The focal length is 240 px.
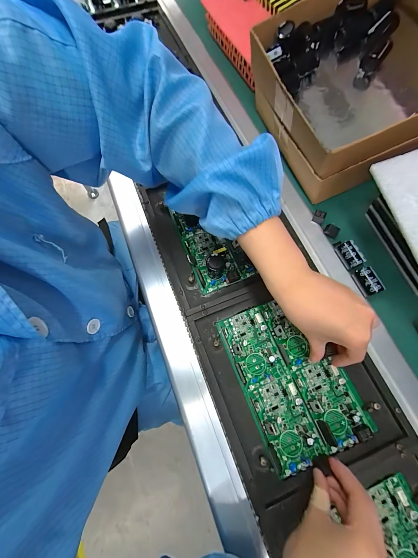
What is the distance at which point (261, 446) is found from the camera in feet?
1.051

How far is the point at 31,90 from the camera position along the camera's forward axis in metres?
0.170

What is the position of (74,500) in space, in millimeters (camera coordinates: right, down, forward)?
(-126, 207, 220)

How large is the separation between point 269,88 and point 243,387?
49.2 cm

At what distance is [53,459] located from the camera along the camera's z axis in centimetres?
20.6

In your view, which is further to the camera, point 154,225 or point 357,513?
point 154,225

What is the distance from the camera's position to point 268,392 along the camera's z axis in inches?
13.48

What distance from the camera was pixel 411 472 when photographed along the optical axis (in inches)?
12.16

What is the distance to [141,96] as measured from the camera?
224 mm

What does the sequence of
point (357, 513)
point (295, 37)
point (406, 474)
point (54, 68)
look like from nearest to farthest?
point (54, 68) → point (357, 513) → point (406, 474) → point (295, 37)

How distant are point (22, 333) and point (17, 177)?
125 mm

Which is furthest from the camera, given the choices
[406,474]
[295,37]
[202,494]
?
[202,494]

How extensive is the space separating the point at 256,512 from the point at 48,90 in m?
0.486

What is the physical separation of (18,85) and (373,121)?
487 mm

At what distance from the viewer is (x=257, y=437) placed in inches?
12.80

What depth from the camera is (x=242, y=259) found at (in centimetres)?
41.0

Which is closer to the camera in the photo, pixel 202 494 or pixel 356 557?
pixel 356 557

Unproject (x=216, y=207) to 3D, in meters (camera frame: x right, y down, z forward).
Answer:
(0.008, -0.075, 0.249)

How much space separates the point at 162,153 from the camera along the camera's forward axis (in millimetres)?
262

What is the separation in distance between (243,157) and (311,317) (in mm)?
177

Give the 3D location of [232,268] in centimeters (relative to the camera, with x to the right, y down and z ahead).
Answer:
(4.0, -1.8, 40.3)

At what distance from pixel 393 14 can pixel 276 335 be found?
561mm
